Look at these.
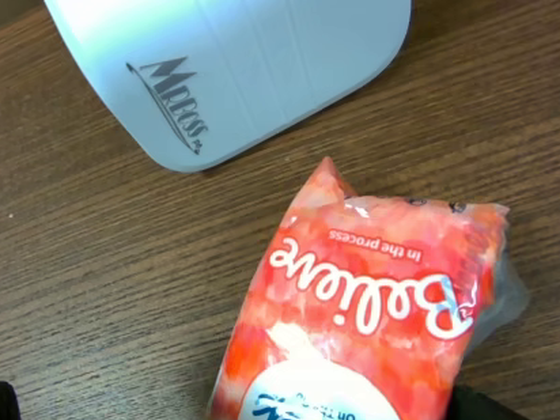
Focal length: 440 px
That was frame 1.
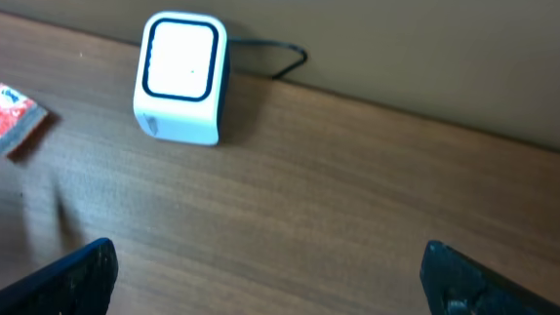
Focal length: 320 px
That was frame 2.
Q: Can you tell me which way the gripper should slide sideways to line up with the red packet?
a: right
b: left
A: b: left
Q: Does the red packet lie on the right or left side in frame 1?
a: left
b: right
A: b: right
